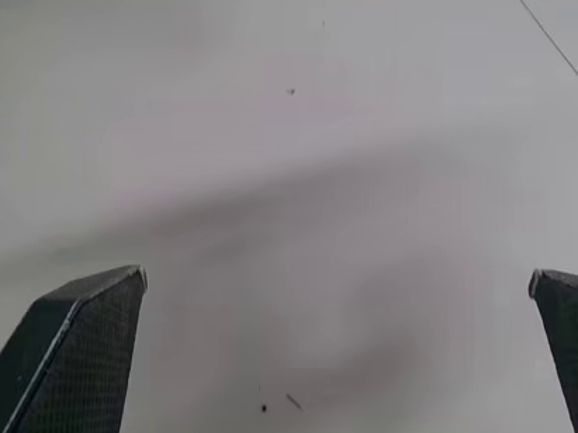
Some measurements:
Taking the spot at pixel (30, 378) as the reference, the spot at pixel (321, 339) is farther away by 12.2 cm.
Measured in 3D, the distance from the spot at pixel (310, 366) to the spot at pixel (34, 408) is 12.5 cm.
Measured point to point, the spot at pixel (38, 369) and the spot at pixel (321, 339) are 12.9 cm apart.
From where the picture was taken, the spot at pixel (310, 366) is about 17.5 cm away.
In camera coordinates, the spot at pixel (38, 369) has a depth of 6.1 cm.
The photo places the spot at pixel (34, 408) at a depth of 5.8 cm.
